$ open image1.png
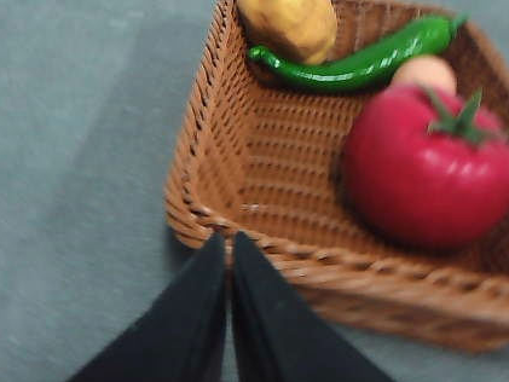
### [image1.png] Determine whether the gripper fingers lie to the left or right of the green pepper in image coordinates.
Left.

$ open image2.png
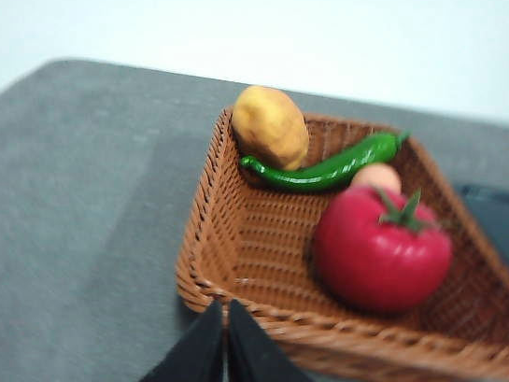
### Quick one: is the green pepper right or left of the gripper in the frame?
Right.

